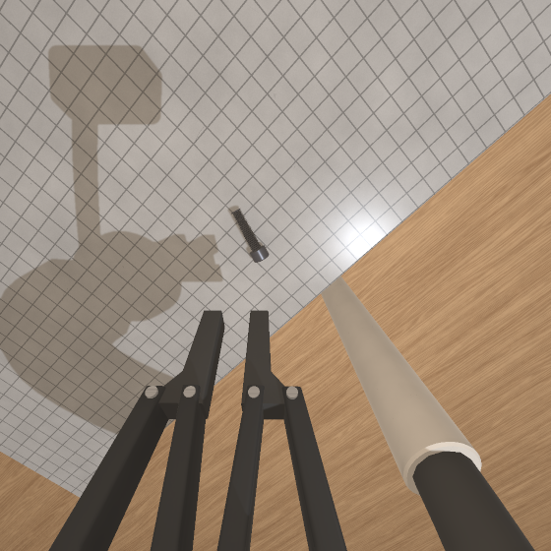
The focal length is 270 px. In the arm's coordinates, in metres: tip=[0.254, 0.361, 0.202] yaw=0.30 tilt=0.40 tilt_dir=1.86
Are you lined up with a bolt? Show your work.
Bolt: at (251, 238)
Going straight down, the gripper lands at: (253, 264)
Gap right in the image ≈ 0.000 m
Gap up in the image ≈ 0.027 m
Image right, in the arm's axes = (cos(yaw), sin(yaw)) = (cos(0.30), sin(0.30)) = (0.955, 0.296)
Image up, in the arm's axes = (-sin(yaw), cos(yaw)) = (-0.296, 0.955)
Move = gap right * image right + gap up * image up = 0.000 * (0.955, 0.296) + 0.027 * (-0.296, 0.955) = (-0.008, 0.026) m
New position = tip + move = (0.254, 0.361) + (-0.008, 0.026) = (0.246, 0.387) m
Distance to move = sqrt((-0.008)^2 + 0.026^2) = 0.027 m
Lined up (within 0.02 m)? 0.027 >= 0.02, so no
